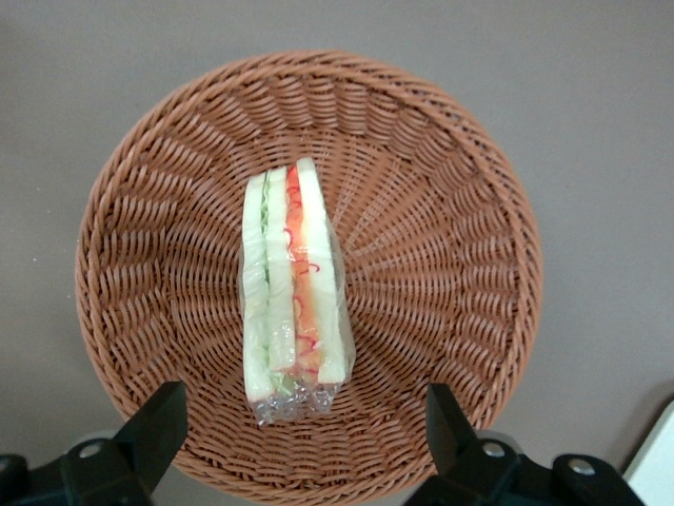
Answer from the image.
**For point (91, 247) and the basket @ (442, 241), whose distance to the camera is larger?**
The basket @ (442, 241)

**What's the range from the camera to point (106, 347), in cm?**
26.0 centimeters

**please estimate depth for point (648, 325)
Answer in cm.**
32.0 centimeters

**Could you estimate how far point (326, 231) is from the camera, in cm?**
21.7 centimeters

**Camera distance of point (508, 391), in cm?**
26.3 centimeters

**What is the distance between the camera and point (41, 485), in cm?**
9.8 centimeters

